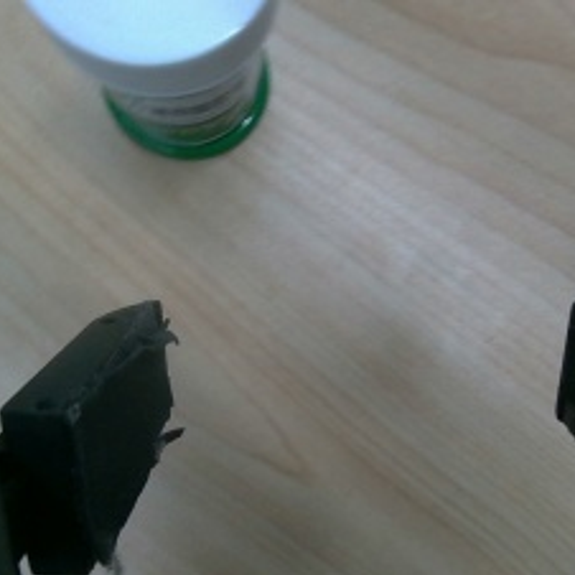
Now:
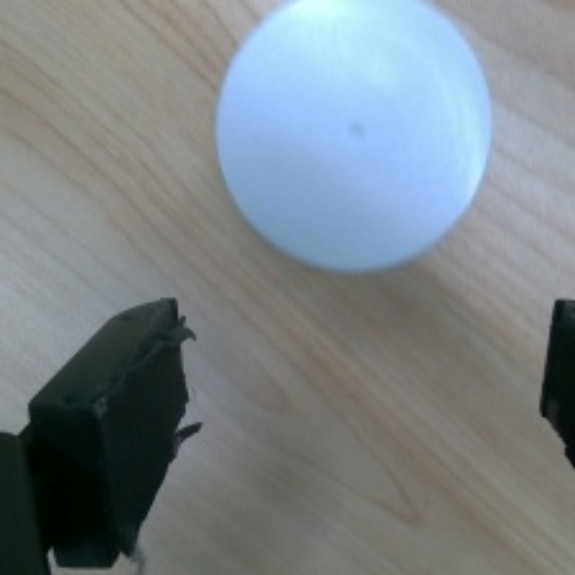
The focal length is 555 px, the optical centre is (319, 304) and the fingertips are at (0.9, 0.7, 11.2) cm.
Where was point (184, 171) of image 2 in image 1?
[28, 99]
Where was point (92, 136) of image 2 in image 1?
out of view
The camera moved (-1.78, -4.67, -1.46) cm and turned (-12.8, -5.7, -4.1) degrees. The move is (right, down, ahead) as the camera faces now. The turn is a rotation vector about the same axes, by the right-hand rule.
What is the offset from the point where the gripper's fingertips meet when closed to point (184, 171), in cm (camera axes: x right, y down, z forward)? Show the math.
Same point in image 1: (28, 99)
Lens distortion: small
Without the rotation = (28, 99) rotated by (12.8, 5.7, 4.1) degrees = (86, -64)
Shift in y = -64 − 171 = -235 px
Pixels from centre = -64 − 304 = -368 px
Depth = (focal length × move down − pixels from centre × move ahead) ÷ shift = (555 × (-4.67) − (-368) × (-1.46)) ÷ (-235) = (-2591.85 − 537.28) ÷ (-235) = -3129.13 ÷ (-235) = 13.3 cm
Right of the camera = (x − centre x) × depth ÷ focal length = (184 − 319) × 13.3 ÷ 555 = -3.2 cm
Down from the camera = (y − centre y) × depth ÷ focal length = (171 − 304) × 13.3 ÷ 555 = -3.2 cm
Offset = (right, down, depth) − fingertips = (-3.2, -3.2, 13.3) − (0.9, 0.7, 11.2) = (-4.1, -3.9, 2.1) cm
Would closing now pinch that exact spot? no
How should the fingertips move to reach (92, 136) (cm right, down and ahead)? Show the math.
Same point in image 1: out of view, so can't triangulate
Depth ≈ 13.0 cm
Right of the camera = (x − centre x) × depth ÷ focal length = (92 − 319) × 13.0 ÷ 555 = -5.3 cm
Down from the camera = (y − centre y) × depth ÷ focal length = (136 − 304) × 13.0 ÷ 555 = -3.9 cm
Offset = (right, down, depth) − fingertips = (-5.3, -3.9, 13.0) − (0.9, 0.7, 11.2) = (-6.2, -4.6, 1.8) cm
Would closing now pinch that exact spot? no
